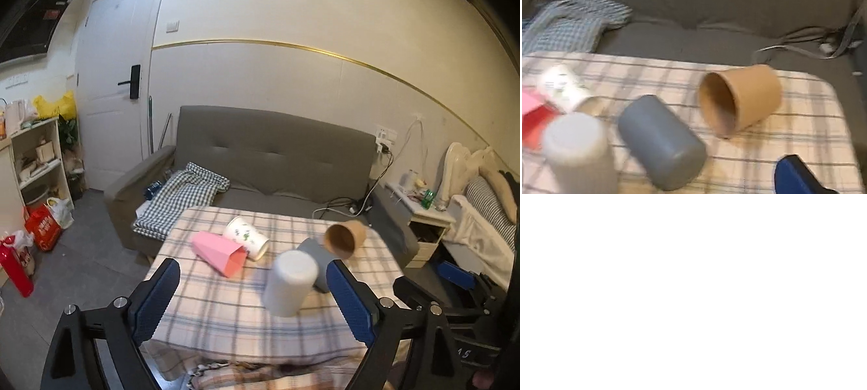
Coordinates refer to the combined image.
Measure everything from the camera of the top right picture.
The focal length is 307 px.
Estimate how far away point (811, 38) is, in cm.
94.5
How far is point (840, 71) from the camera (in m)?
0.81
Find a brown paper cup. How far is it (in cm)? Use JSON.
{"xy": [741, 98], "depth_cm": 34.8}
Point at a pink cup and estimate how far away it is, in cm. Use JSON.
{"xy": [525, 112], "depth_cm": 36.1}
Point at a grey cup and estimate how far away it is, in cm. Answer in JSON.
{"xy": [662, 142], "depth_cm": 31.5}
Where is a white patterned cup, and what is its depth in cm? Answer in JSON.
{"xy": [565, 87], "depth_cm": 40.6}
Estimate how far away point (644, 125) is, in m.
0.34
